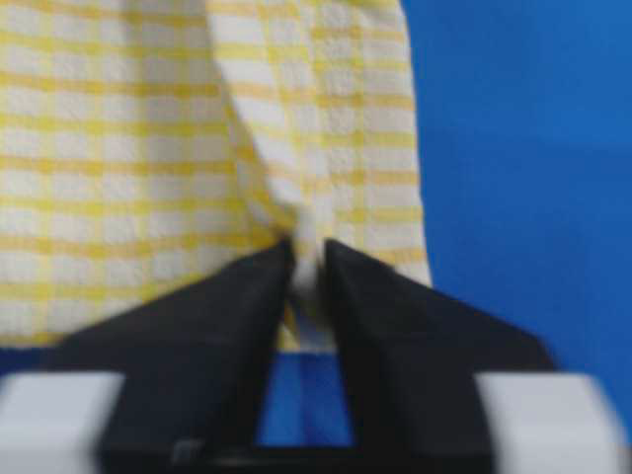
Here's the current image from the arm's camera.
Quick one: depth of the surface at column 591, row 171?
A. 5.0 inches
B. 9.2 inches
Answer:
B. 9.2 inches
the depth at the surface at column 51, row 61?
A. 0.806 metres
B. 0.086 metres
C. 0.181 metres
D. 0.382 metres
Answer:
C. 0.181 metres
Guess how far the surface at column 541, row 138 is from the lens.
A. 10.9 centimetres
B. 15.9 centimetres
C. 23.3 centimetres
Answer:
C. 23.3 centimetres
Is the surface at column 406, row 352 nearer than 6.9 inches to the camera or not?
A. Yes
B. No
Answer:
A. Yes
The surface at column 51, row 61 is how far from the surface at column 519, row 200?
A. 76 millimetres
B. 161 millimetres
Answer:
B. 161 millimetres
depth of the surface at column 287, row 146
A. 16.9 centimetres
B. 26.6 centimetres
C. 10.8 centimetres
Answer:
A. 16.9 centimetres
